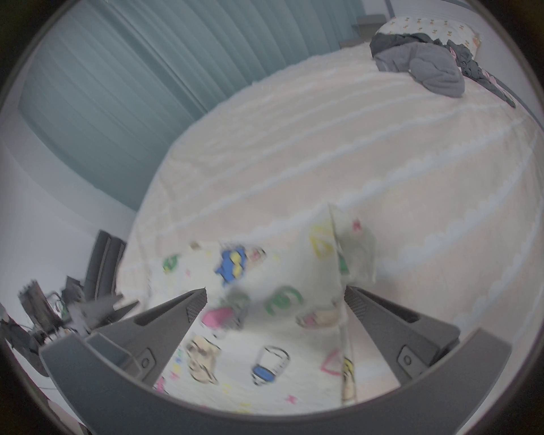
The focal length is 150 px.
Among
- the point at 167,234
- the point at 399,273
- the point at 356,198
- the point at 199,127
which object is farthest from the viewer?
the point at 199,127

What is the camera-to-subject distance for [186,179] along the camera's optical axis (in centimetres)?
38.5

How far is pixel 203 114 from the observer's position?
1009 millimetres

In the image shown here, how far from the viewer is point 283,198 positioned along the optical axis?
0.189 m

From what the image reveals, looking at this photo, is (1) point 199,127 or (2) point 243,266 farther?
(1) point 199,127

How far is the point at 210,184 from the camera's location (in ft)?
0.974

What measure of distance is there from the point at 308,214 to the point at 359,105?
0.245 m

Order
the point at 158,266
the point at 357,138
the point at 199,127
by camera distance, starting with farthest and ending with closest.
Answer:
the point at 199,127
the point at 158,266
the point at 357,138

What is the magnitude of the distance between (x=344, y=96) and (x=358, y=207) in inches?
11.18

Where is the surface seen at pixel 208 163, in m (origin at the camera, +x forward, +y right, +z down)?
(0.358, -0.169, -0.145)

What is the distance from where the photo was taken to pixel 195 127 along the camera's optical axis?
2.594 ft

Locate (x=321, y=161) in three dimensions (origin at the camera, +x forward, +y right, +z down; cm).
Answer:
(18.8, 6.8, -7.8)

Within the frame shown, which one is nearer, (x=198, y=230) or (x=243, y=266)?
(x=243, y=266)

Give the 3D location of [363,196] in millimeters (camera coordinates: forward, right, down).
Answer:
(139, 98, -23)

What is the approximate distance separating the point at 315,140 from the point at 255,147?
0.126 metres

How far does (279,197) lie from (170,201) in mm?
361

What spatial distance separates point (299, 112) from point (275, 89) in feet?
0.995

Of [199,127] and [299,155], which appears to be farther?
[199,127]

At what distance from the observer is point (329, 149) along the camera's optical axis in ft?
0.627

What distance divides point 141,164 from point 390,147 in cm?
193.4

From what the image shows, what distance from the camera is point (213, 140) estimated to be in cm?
44.4

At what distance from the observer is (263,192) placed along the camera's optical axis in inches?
8.32

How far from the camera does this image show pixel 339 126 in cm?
20.4
